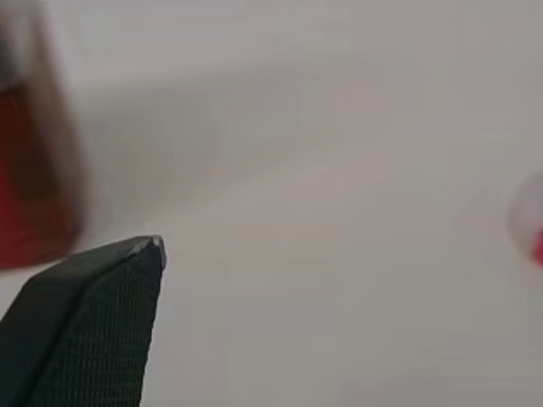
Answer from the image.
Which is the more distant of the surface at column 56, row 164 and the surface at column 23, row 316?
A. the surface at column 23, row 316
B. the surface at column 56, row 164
B
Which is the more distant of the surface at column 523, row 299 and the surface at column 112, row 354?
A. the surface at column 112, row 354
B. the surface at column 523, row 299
B
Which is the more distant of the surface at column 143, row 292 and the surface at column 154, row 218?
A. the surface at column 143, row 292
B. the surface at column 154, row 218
B
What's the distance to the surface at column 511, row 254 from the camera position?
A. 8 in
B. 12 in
A
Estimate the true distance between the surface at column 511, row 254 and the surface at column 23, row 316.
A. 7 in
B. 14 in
A
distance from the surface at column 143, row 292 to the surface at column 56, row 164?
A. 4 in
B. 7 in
A
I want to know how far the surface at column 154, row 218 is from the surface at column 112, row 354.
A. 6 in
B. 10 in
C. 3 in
A
